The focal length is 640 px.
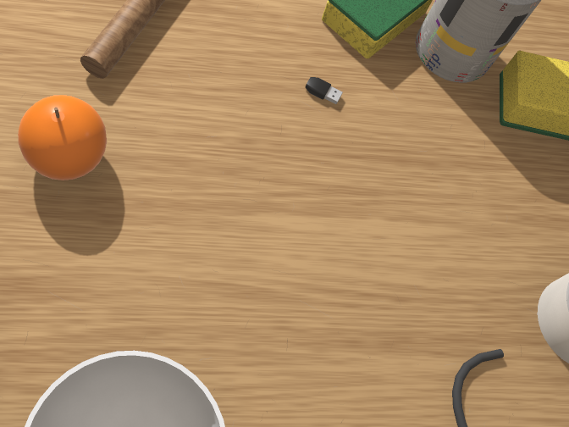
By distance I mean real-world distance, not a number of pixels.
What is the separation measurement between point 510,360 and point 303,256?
0.577ft

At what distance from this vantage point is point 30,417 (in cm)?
37.5

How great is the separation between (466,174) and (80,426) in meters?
0.367

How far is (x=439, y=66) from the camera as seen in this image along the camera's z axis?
0.586 m

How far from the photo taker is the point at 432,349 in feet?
1.605

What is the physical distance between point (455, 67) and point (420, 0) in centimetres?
7.1

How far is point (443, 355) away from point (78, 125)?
0.316 meters

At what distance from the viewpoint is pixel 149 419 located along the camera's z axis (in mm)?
427

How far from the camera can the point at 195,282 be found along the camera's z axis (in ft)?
1.563

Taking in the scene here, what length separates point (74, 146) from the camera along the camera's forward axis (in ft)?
1.471

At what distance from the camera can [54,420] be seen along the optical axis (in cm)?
39.9

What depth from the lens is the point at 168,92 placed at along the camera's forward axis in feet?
1.773

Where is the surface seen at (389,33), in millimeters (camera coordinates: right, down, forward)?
(95, -162, 584)

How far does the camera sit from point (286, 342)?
1.544 feet

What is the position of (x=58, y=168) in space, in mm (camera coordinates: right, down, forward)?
(-161, -32, 453)

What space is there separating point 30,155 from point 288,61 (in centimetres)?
24.2

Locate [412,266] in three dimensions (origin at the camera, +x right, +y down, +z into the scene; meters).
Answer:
(0.101, 0.042, 0.515)
